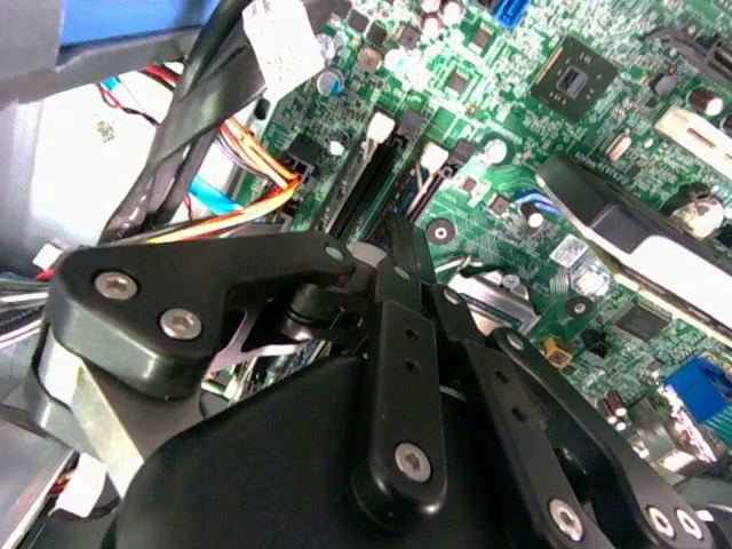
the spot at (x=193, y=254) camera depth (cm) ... 9.2
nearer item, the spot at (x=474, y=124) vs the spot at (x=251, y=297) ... spot at (x=251, y=297)
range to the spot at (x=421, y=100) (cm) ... 16.1
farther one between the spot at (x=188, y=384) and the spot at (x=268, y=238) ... spot at (x=268, y=238)
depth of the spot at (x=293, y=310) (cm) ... 11.3
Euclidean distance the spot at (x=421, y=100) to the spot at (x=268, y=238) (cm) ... 8.6
